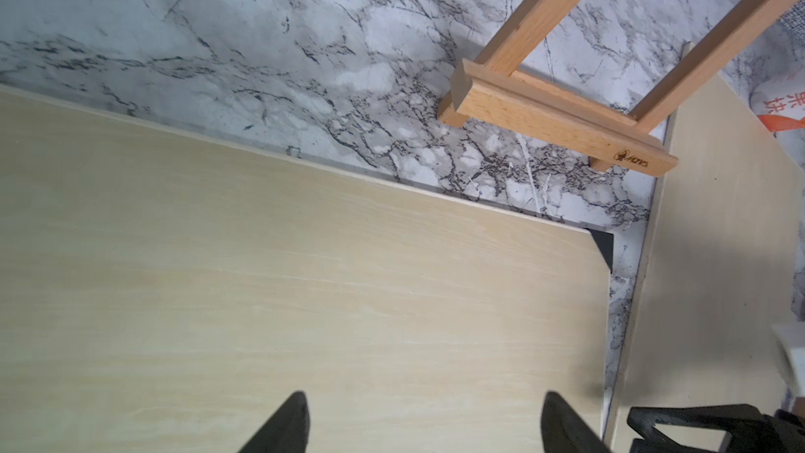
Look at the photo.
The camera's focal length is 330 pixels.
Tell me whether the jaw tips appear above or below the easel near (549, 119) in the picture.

In the picture, the jaw tips are below the easel near (549, 119).

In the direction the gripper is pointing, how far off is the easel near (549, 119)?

The forward distance from the fingertips along the gripper's pointing direction to the easel near (549, 119) is 14.6cm.

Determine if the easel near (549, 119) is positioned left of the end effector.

no

